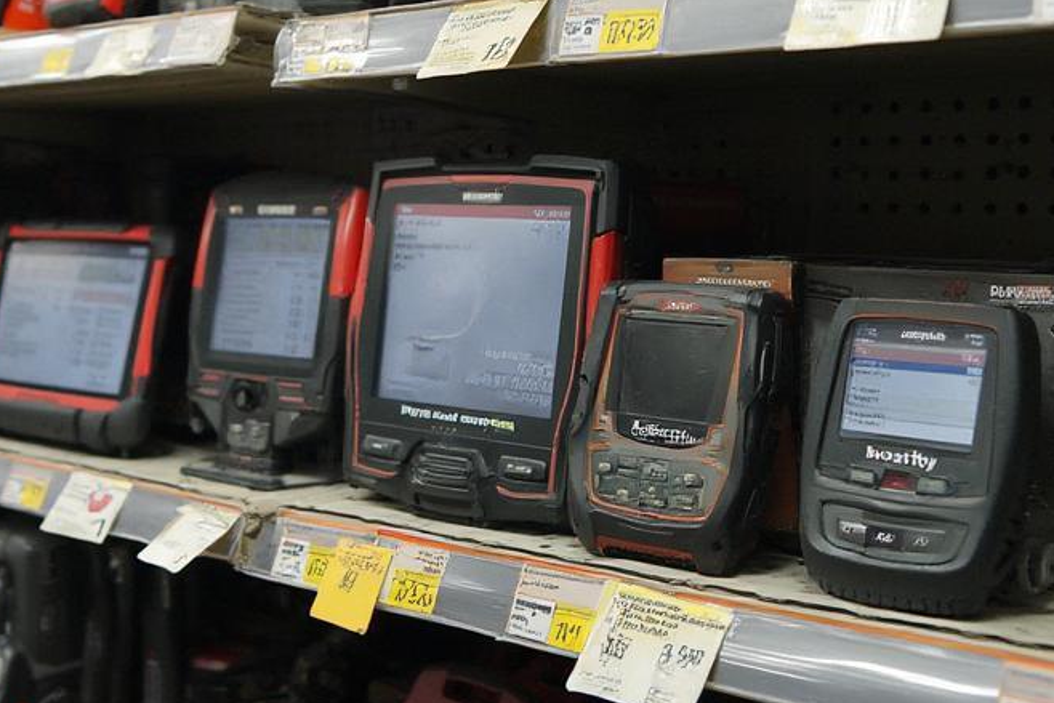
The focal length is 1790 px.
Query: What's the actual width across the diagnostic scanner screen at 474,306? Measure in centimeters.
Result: 10.0cm
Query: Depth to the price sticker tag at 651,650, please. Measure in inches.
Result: 32.9in
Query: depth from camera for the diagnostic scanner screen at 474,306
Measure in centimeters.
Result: 102.9cm
